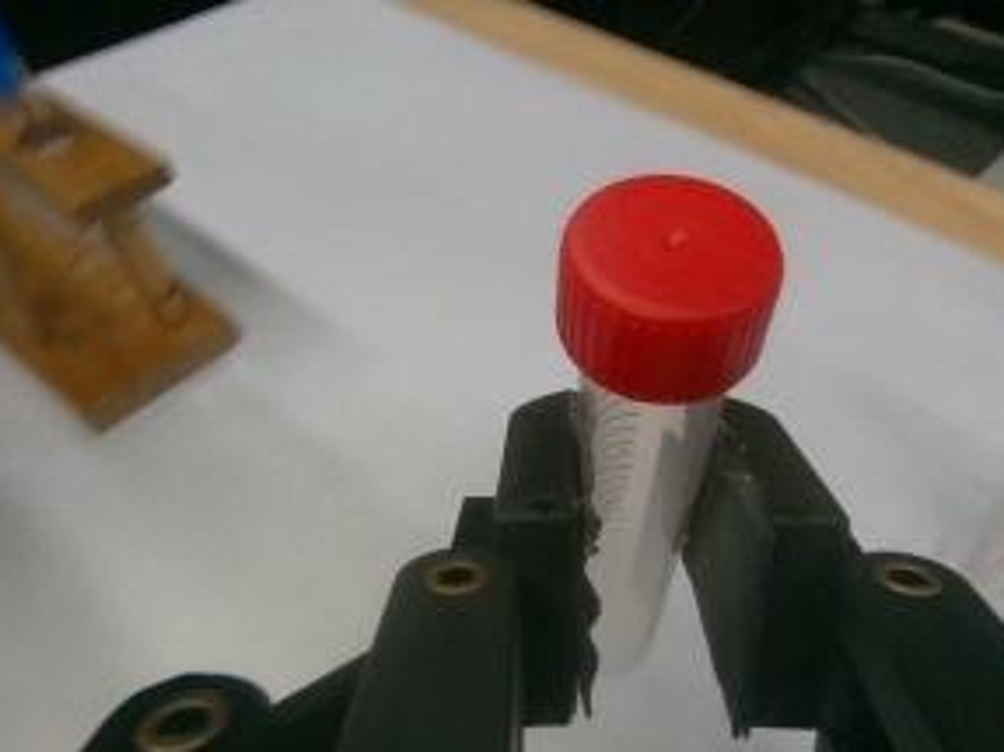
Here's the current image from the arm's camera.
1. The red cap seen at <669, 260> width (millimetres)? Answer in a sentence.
That'd be about 19 mm.
